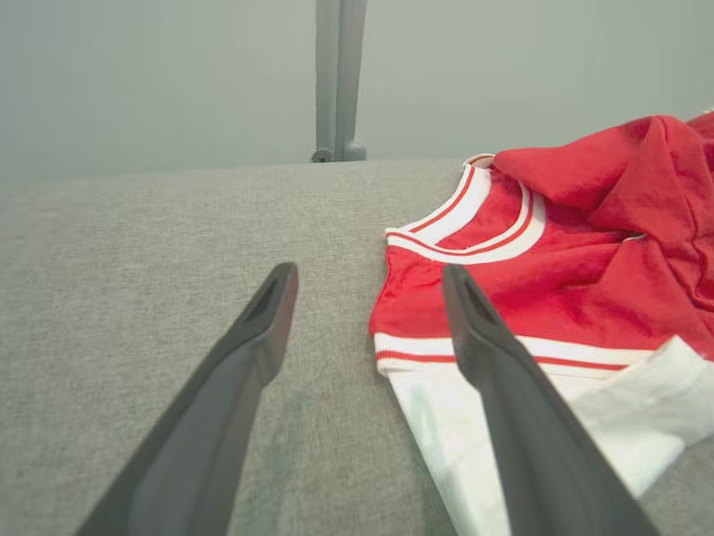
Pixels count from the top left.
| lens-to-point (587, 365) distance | 6.3 inches |
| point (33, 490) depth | 4.4 inches |
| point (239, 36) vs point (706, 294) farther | Point (239, 36) |
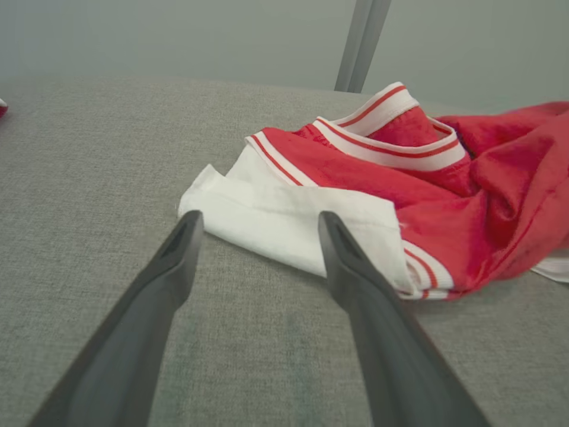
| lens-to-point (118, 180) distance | 7.2 inches |
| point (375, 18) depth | 22.8 inches |
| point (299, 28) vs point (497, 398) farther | Point (299, 28) |
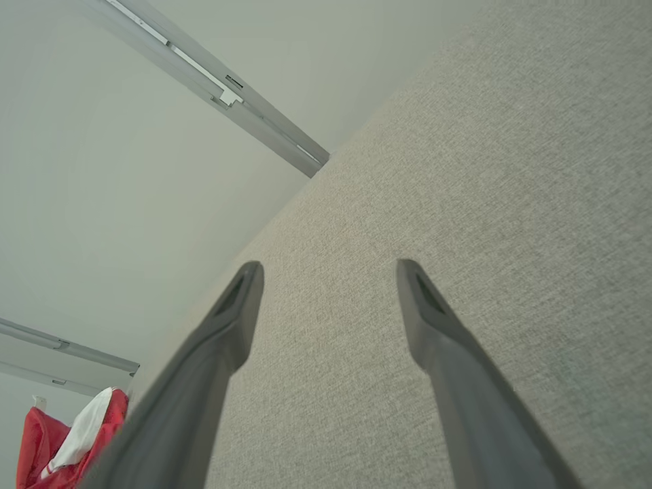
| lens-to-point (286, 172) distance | 28.2 inches |
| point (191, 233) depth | 31.0 inches |
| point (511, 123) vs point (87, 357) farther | Point (87, 357) |
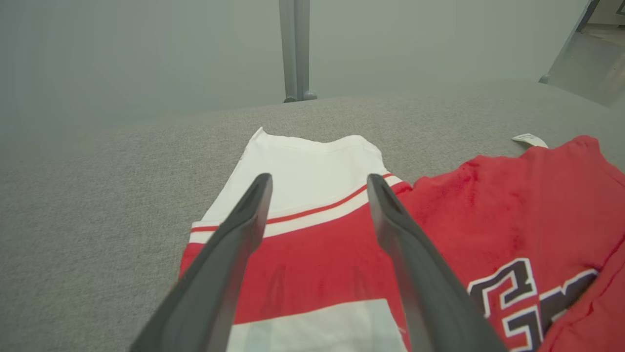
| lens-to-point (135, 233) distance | 6.4 inches |
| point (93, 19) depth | 15.9 inches |
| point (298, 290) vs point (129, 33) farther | Point (129, 33) |
